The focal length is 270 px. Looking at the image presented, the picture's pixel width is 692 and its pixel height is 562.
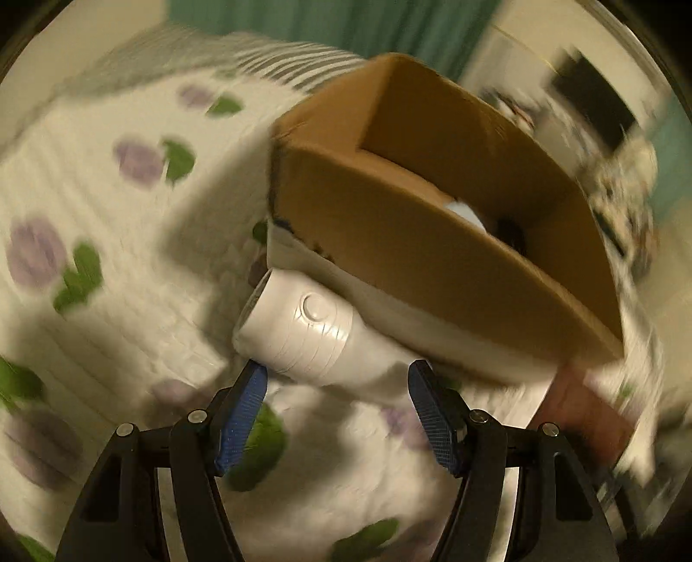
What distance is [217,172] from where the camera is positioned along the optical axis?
16.7 cm

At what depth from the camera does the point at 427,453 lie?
4.96 inches

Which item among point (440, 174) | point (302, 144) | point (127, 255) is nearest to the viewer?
point (302, 144)

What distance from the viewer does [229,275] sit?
14.4 centimetres

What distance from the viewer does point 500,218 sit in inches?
9.46

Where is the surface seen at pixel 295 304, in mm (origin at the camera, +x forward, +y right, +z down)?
(96, -15, 3)

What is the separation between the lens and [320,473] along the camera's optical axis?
107 millimetres

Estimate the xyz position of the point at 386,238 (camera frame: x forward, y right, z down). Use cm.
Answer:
(8.5, 1.6, -1.9)

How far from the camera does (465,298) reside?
0.096 m

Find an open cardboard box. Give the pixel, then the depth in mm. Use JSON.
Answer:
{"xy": [432, 259], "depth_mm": 86}

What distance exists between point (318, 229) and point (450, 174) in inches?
8.14

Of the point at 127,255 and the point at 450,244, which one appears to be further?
the point at 127,255

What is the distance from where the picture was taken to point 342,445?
0.384 ft

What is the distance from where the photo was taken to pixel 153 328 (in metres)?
0.113

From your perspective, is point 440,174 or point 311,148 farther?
point 440,174

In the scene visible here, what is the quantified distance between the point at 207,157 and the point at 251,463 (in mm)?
204

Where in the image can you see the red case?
(584,406)

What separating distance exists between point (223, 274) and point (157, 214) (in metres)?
0.063
